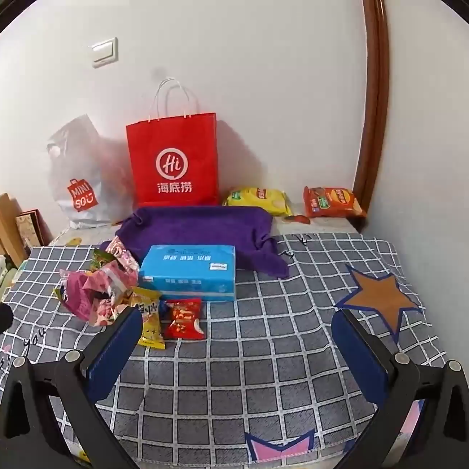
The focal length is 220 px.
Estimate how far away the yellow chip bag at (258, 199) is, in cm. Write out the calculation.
Real size ≈ 16.3 cm
Edges: (230, 193), (287, 205)
Apparent size = √((287 - 230)² + (205 - 193)²) = 58 px
Distance from the camera = focal length · real size / apparent size = 220 · 16.3 / 58 = 61.8 cm
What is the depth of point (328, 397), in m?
0.212
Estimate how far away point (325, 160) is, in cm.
62.8
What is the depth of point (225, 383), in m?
0.237
